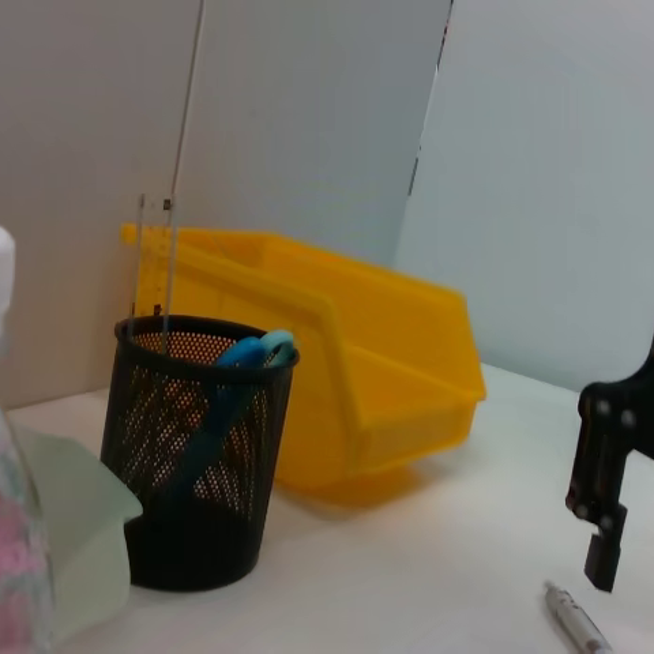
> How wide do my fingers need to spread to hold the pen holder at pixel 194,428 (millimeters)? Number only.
76
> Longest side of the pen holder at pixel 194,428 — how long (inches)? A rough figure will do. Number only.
5
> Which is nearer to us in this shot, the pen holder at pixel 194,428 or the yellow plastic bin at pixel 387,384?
pen holder
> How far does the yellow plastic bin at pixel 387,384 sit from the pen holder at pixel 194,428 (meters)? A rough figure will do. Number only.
0.25
